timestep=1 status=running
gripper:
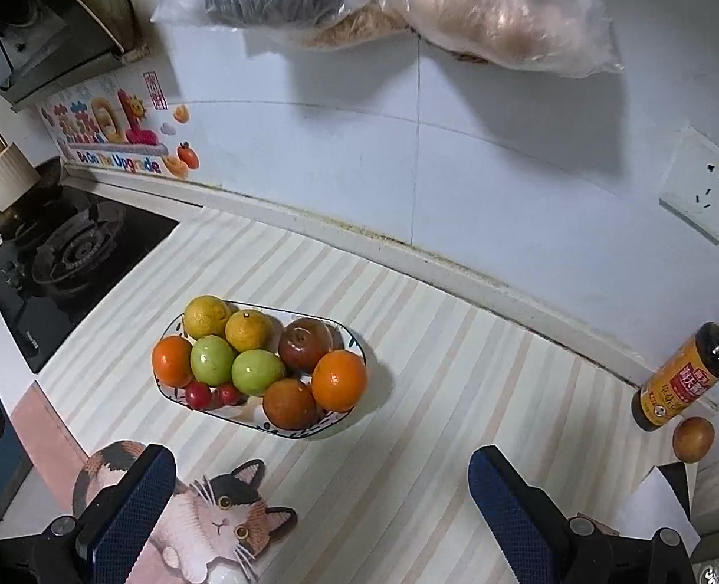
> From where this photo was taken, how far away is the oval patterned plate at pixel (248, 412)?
0.388 meters.
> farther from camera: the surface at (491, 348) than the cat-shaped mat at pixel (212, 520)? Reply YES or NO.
YES.
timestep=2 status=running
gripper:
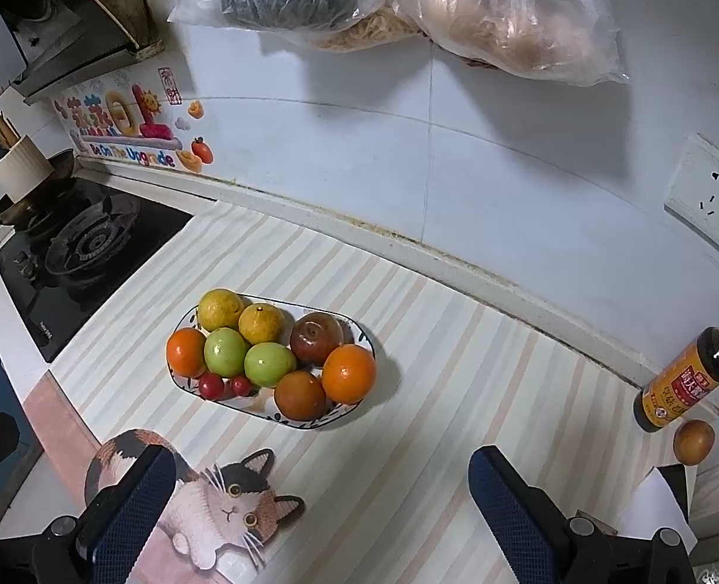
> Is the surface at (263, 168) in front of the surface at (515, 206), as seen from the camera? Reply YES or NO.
NO.
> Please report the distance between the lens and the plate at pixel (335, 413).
0.388 meters.
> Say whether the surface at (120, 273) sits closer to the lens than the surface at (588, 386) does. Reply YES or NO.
NO.
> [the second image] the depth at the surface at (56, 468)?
0.345 meters.
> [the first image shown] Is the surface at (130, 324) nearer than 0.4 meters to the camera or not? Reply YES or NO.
NO.
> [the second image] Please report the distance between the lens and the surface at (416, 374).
0.439 meters.
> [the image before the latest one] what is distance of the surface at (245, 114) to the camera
0.475 meters.
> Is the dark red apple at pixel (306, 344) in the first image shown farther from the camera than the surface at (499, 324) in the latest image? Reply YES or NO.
NO.
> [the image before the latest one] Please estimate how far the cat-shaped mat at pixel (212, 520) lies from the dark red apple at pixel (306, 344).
0.225 meters.
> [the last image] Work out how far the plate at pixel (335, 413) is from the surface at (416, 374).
0.114 meters.
